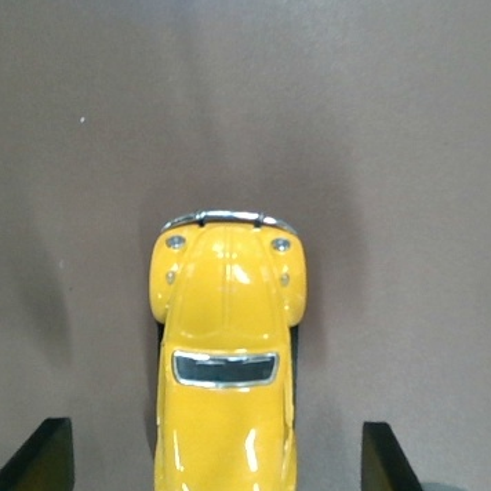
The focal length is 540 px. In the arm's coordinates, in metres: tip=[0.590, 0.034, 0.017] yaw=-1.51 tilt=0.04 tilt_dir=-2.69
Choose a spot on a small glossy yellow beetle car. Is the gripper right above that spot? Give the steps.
Small glossy yellow beetle car: at (225, 385)
Going straight down, the gripper lands at: (222, 436)
Offset right in the image ≈ 0.002 m
Offset up in the image ≈ 0.023 m
Image right, in the arm's axes = (cos(yaw), sin(yaw)) = (cos(-1.51), sin(-1.51)) = (0.061, -0.998)
Image up, in the arm's axes = (-sin(yaw), cos(yaw)) = (0.998, 0.061)
Move = offset right × image right + offset up × image up = 0.002 × (0.061, -0.998) + 0.023 × (0.998, 0.061) = (0.023, -0.001) m
Target = tip + move = (0.590, 0.034) + (0.023, -0.001) = (0.613, 0.033) m
Length of the move = √(0.023² + (-0.001)²) = 0.023 m
Lined up (within 0.02 m)? 0.023 ≥ 0.02, so no
